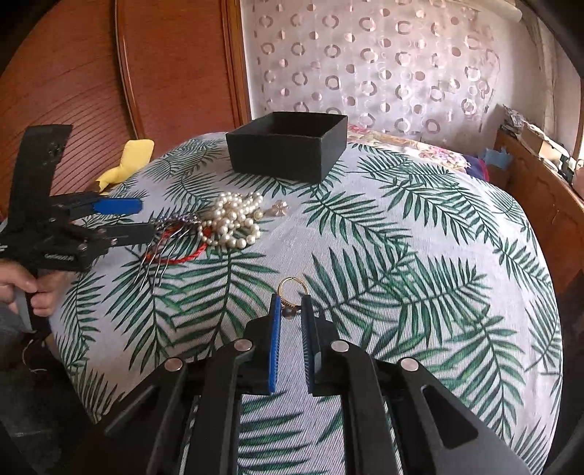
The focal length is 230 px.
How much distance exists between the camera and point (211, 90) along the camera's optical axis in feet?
3.197

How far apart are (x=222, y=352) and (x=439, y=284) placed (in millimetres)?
158

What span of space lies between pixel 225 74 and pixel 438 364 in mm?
1498

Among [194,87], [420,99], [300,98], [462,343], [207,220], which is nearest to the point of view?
[462,343]

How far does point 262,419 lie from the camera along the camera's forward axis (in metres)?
0.096

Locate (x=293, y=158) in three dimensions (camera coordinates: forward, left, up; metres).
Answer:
(0.238, -0.003, 0.098)

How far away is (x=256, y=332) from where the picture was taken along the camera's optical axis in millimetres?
88

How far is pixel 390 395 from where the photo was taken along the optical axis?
61 mm

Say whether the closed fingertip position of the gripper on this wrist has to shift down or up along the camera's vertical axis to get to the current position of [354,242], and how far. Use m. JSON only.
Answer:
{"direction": "up", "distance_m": 0.040}

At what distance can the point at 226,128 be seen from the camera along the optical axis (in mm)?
1217

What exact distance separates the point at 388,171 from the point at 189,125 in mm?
1078

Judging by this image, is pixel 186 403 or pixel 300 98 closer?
pixel 186 403

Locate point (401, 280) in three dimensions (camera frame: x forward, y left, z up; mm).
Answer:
(152, -82, -25)

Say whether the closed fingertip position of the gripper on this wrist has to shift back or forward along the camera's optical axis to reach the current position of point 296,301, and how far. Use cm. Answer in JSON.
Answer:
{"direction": "forward", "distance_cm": 2.0}

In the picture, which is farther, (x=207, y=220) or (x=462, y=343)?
(x=207, y=220)

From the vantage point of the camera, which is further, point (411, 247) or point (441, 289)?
point (411, 247)

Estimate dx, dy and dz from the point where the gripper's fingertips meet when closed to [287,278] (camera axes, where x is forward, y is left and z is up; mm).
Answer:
(34, 4, 13)

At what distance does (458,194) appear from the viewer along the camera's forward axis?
0.228 metres

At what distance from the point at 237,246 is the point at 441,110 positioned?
2.106 metres

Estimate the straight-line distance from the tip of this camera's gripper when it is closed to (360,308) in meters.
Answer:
0.046

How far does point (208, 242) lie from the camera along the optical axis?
19.0cm

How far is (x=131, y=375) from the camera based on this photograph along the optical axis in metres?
0.109

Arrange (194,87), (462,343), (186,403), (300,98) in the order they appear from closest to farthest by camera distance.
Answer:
(186,403) < (462,343) < (194,87) < (300,98)

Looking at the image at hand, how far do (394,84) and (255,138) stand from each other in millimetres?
1929

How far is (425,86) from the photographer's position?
1.260 m

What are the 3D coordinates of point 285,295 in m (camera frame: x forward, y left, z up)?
(0.153, 0.004, -0.033)

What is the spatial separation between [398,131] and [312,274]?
2.077 metres
